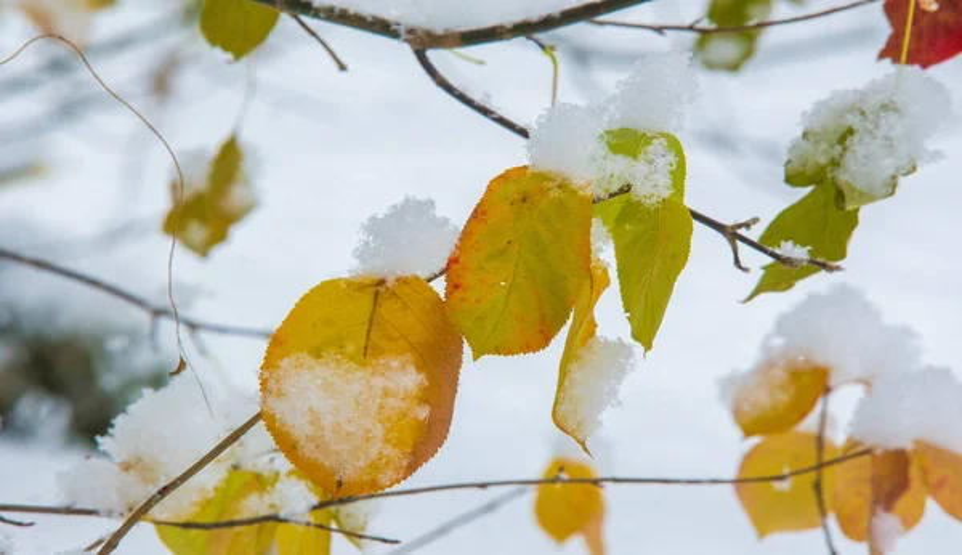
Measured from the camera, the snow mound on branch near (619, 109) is 314 mm away.
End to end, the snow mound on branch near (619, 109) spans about 49 mm.
